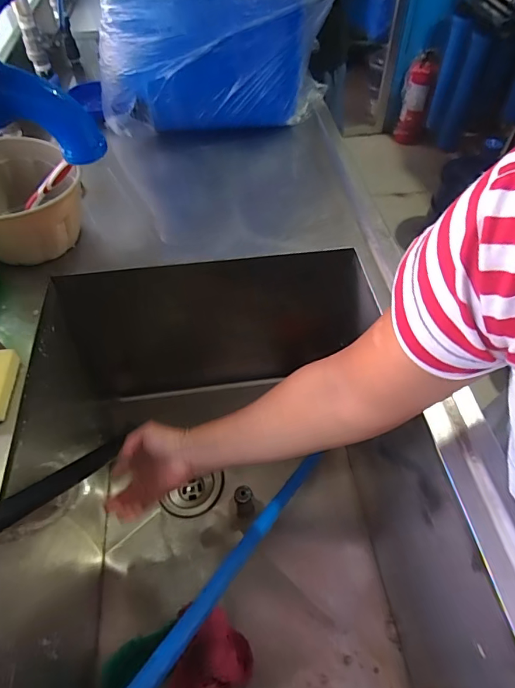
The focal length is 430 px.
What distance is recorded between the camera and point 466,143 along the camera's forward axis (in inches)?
80.45

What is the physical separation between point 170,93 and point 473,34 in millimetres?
1534

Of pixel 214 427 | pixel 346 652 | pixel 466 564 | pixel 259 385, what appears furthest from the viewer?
pixel 259 385

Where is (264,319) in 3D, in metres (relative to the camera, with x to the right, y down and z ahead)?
(0.015, -0.060, 0.917)

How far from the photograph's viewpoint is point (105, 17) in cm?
59.7

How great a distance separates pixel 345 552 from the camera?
2.441 ft

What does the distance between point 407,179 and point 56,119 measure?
6.989ft

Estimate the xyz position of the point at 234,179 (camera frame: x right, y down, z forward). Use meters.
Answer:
(-0.037, -0.275, 0.685)

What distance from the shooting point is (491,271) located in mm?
234

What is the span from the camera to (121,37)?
60.8cm

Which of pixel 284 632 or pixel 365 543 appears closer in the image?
pixel 284 632

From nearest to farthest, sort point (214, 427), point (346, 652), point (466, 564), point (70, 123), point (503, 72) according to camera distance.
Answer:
point (70, 123), point (466, 564), point (214, 427), point (346, 652), point (503, 72)

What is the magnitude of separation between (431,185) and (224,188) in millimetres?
1709

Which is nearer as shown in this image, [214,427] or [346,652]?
[214,427]

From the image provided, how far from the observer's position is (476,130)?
1956 mm

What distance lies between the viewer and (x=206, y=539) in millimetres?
741

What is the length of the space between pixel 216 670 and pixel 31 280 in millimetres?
560

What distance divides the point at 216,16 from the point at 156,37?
0.09 m

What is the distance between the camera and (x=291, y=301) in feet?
2.99

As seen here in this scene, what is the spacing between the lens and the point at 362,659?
2.173 ft

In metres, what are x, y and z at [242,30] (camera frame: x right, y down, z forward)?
(-0.022, -0.480, 0.607)

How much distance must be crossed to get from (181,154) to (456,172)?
4.315 feet

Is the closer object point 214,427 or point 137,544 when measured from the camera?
point 214,427
